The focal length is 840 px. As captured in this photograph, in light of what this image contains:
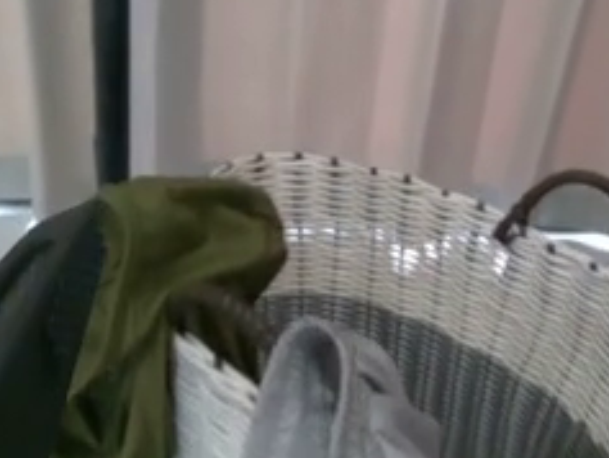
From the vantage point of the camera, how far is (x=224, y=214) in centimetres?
50.7

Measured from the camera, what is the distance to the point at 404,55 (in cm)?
137.3

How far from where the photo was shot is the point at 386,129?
1446 mm

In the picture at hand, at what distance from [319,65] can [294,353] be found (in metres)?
1.028

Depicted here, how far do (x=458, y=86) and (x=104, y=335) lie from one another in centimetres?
101.0

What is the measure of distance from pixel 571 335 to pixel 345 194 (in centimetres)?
24.5

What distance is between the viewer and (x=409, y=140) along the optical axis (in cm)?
142.8

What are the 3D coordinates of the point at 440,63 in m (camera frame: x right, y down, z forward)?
(0.218, -0.265, 1.329)

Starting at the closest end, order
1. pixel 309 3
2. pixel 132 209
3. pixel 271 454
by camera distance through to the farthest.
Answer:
1. pixel 271 454
2. pixel 132 209
3. pixel 309 3

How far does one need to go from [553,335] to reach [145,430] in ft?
1.180

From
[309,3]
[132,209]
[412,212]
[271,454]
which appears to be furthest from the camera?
[309,3]

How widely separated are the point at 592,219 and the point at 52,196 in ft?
3.209

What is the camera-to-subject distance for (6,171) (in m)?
1.453

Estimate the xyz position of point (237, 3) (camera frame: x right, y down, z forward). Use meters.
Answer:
(-0.103, -0.349, 1.310)

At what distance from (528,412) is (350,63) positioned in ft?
2.584

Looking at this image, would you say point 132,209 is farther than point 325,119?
No

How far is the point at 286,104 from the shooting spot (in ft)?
4.617

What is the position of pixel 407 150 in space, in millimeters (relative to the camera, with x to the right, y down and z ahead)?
(179, -136, 1443)

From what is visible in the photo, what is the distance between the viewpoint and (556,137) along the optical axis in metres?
1.464

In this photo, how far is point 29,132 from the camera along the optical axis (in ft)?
4.428

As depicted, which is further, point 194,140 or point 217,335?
point 194,140

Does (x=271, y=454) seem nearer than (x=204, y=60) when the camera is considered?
Yes

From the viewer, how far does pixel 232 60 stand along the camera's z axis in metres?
1.360
